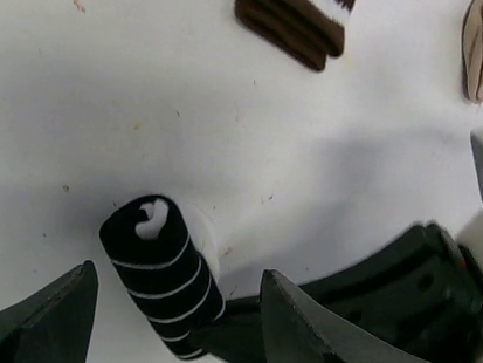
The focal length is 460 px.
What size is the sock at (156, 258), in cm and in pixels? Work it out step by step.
True size ~ 8.5 cm
Opposite edges: (128, 203), (205, 353)
Size in pixels = sqrt((205 - 128)**2 + (353 - 203)**2) = 169 px
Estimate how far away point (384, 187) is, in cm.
33.2
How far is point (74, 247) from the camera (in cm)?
21.4
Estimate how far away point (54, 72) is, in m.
0.187
